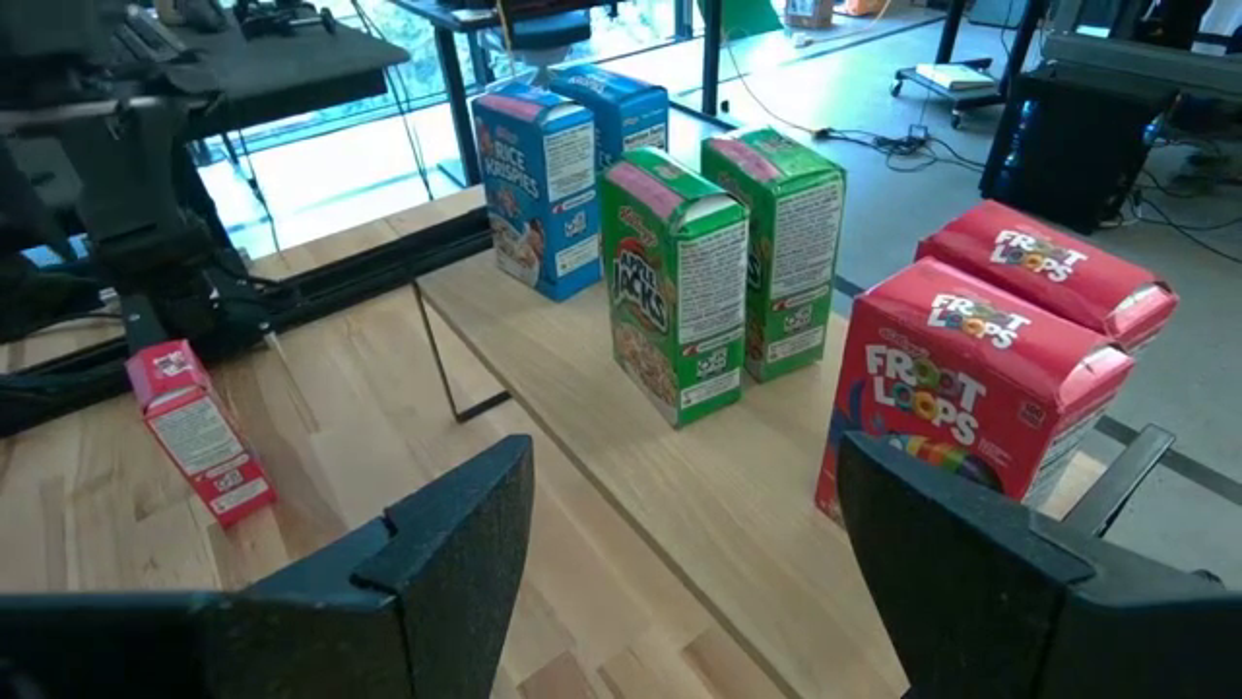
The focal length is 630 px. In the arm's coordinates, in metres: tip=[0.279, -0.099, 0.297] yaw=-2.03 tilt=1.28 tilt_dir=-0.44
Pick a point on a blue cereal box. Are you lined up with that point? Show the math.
Blue cereal box: at (532, 127)
Where the gripper would land if lowered vertically: below the image
Offset right in the image: about -0.073 m
Offset up in the image: about 0.287 m
Image right, in the arm's axes = (cos(yaw), sin(yaw)) = (cos(-2.03), sin(-2.03)) = (-0.443, -0.896)
Image up, in the arm's axes = (-sin(yaw), cos(yaw)) = (0.896, -0.443)
Move = offset right * image right + offset up * image up = -0.073 * (-0.443, -0.896) + 0.287 * (0.896, -0.443) = (0.289, -0.062) m
Goal = tip + move = (0.279, -0.099) + (0.289, -0.062) = (0.568, -0.161) m
Distance to move = sqrt(0.289^2 + (-0.062)^2) = 0.296 m
Lined up (within 0.02 m)? 0.296 >= 0.02, so no
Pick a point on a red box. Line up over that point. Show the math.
Red box: at (191, 426)
Where the gripper would land if lowered vertically: below the image
Offset right in the image: about -0.321 m
Offset up in the image: about 0.225 m
Image right, in the arm's axes = (cos(yaw), sin(yaw)) = (cos(-2.03), sin(-2.03)) = (-0.443, -0.896)
Image up, in the arm's axes = (-sin(yaw), cos(yaw)) = (0.896, -0.443)
Move = offset right * image right + offset up * image up = -0.321 * (-0.443, -0.896) + 0.225 * (0.896, -0.443) = (0.344, 0.188) m
Goal = tip + move = (0.279, -0.099) + (0.344, 0.188) = (0.623, 0.089) m
Distance to move = sqrt(0.344^2 + 0.188^2) = 0.392 m
Lined up to begin with (within 0.02 m)? 0.392 >= 0.02, so no
